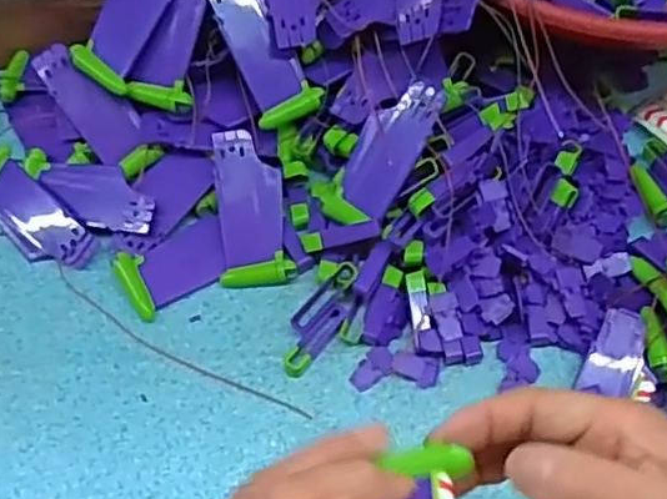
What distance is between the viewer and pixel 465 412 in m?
0.266

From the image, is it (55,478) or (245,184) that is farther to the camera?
(245,184)

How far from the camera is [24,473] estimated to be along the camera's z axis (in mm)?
391

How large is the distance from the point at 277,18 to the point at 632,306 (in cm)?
25.4

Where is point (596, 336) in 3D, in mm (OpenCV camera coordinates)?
(141, 46, 395)

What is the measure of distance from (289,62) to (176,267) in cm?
13.4

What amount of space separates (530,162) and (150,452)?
258mm

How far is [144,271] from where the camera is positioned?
0.433 metres

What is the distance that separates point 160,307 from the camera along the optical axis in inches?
16.86

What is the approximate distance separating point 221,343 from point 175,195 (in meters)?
0.093

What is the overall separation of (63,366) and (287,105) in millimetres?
193

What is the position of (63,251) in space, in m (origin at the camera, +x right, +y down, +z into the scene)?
(-0.155, 0.002, 0.443)

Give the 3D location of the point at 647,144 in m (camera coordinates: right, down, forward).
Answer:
(0.189, -0.063, 0.450)

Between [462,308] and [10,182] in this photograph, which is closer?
[462,308]

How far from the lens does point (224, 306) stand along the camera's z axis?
43.0 centimetres

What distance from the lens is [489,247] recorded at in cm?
40.5

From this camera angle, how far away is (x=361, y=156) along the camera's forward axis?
1.422 ft

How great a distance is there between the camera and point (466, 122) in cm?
42.1

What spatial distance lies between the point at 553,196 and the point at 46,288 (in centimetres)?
29.1

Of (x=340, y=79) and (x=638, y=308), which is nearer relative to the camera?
(x=638, y=308)

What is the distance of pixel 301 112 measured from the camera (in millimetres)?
446
